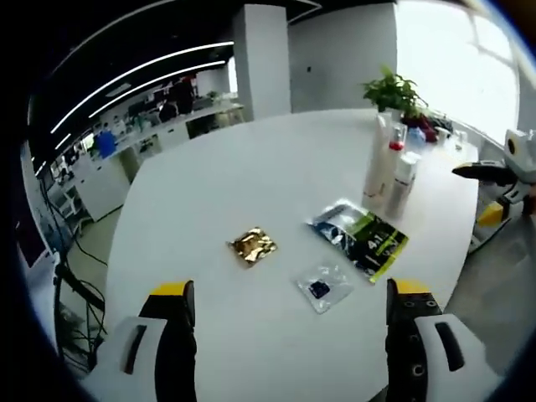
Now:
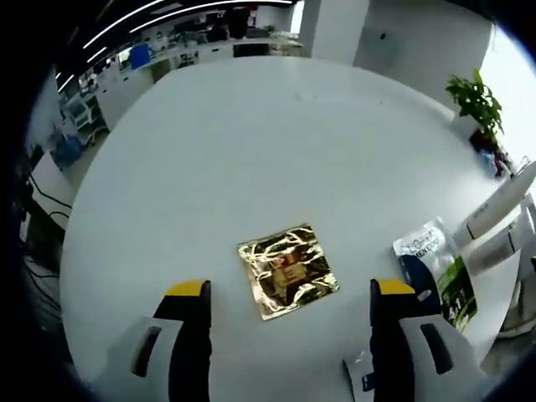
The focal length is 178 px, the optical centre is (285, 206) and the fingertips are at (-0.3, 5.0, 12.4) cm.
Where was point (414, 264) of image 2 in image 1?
[325, 225]
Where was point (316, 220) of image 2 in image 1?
[261, 223]
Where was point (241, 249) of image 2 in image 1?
[227, 244]
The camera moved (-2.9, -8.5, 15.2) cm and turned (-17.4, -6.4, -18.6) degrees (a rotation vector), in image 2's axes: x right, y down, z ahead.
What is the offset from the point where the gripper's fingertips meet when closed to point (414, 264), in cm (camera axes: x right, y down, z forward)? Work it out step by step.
Match in image 1: (325, 225)
Lens distortion: too large to triangulate
Depth by eye ~ 13.5 cm
Right of the camera ~ 12.9 cm
Down from the camera ~ 5.7 cm
Offset = (right, down, depth) - fingertips = (12.9, 5.7, 13.5) - (-0.3, 5.0, 12.4) = (13.2, 0.7, 1.1) cm
Between the fingers? no
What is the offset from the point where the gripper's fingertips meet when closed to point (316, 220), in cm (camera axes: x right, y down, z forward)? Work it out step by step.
Match in image 1: (261, 223)
Lens distortion: small
Without the rotation = (261, 223) rotated by (17.4, 6.4, 18.6) degrees = (285, 164)
Shift in y = 164 - 220 = -56 px
Pixels from centre = 164 - 206 = -42 px
Depth = (focal length * move down - pixels from centre * move ahead) / shift = (178 * (-8.5) - (-42) * 15.2) / (-56) = (-1513 - (-638.4)) / (-56) = -874.6 / (-56) = 15.6 cm
Right of the camera = (x - centre x) * depth / focal length = (316 - 285) * 15.6 / 178 = 2.7 cm
Down from the camera = (y - centre y) * depth / focal length = (220 - 206) * 15.6 / 178 = 1.2 cm
Offset = (right, down, depth) - fingertips = (2.7, 1.2, 15.6) - (-0.3, 5.0, 12.4) = (3.0, -3.8, 3.2) cm
Between the fingers? no
